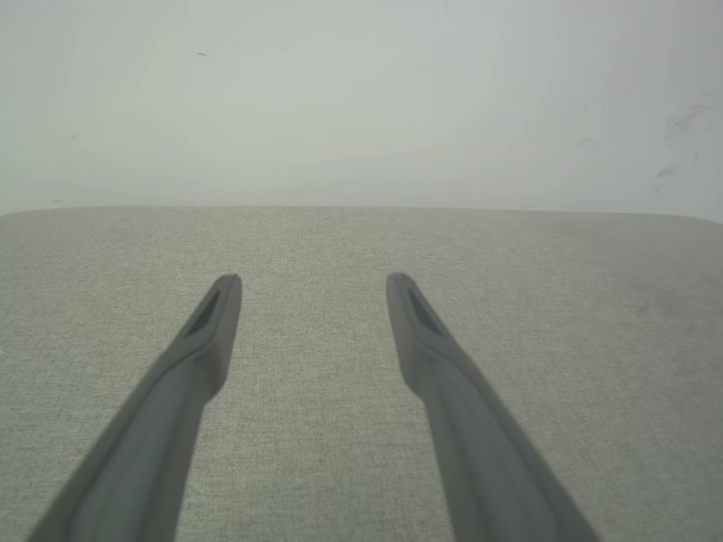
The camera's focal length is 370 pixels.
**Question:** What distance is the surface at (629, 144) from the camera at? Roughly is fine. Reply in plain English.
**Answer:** Maybe 682 mm.

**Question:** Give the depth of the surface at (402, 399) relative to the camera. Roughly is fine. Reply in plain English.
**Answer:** Looks like 231 mm.

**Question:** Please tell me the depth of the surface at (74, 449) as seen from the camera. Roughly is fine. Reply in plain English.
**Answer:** The surface at (74, 449) sits about 179 mm away.

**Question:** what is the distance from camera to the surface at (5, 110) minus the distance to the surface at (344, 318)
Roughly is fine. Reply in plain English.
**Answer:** About 195 mm further away.

